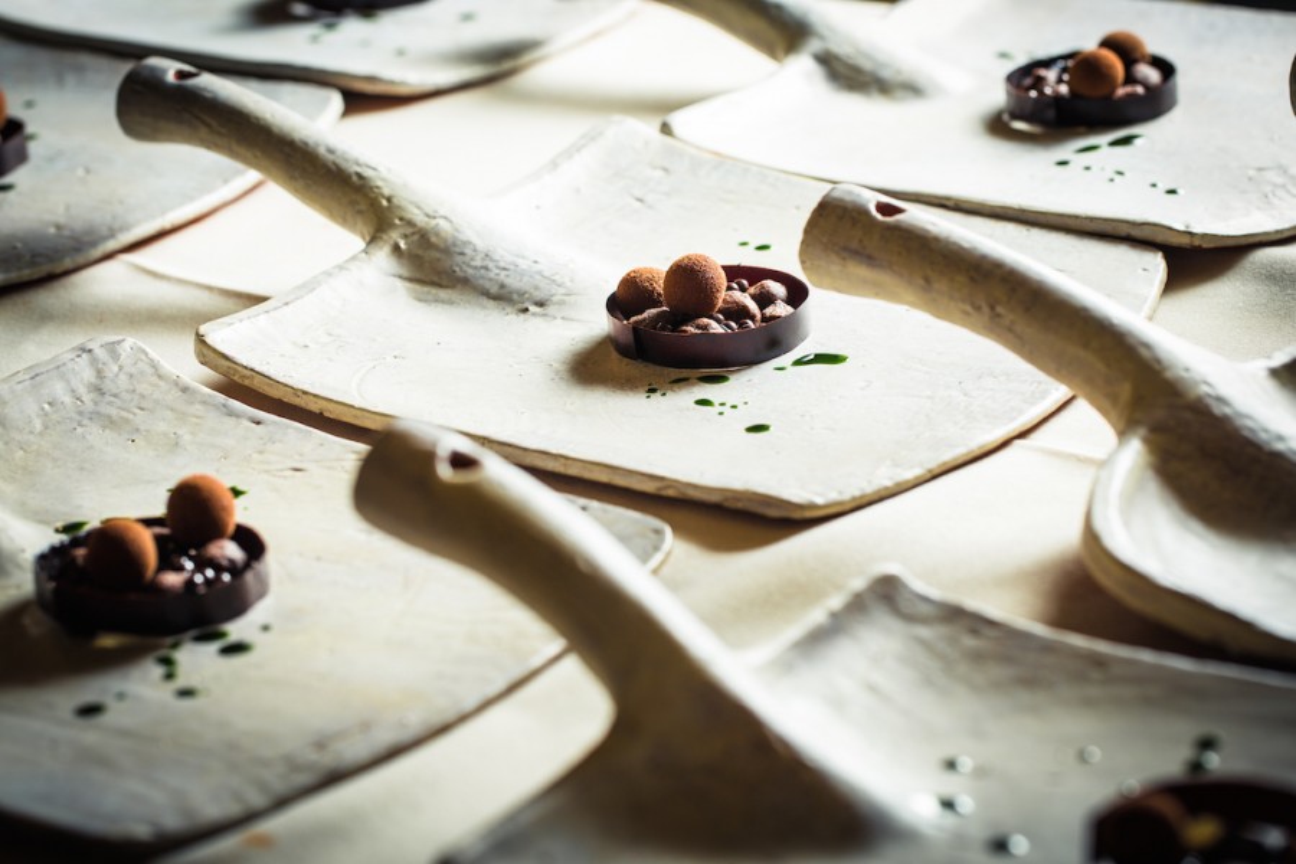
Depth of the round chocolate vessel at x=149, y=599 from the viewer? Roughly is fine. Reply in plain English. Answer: 0.64 metres from the camera.
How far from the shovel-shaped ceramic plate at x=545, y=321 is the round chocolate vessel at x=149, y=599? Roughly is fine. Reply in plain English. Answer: Just about 0.20 metres.
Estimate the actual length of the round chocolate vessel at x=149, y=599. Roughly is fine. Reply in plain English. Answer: It comes to about 0.06 metres.
